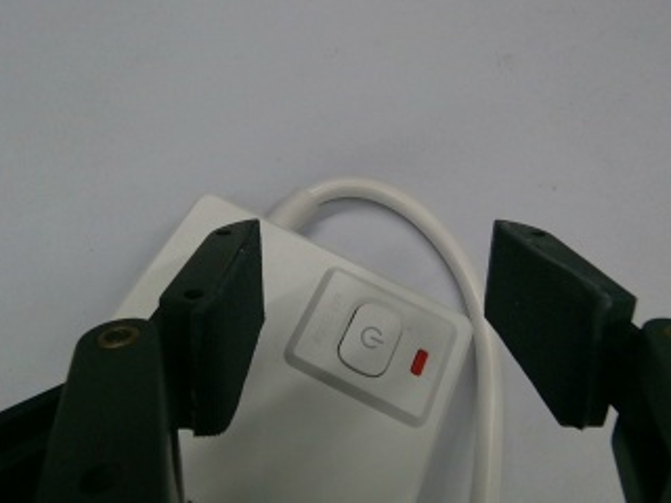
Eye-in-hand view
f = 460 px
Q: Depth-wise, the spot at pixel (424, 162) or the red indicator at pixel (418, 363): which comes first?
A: The red indicator at pixel (418, 363)
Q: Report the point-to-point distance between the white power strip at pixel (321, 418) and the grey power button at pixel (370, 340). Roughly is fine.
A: 2 centimetres
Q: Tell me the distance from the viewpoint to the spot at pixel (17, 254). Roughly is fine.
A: 14 centimetres
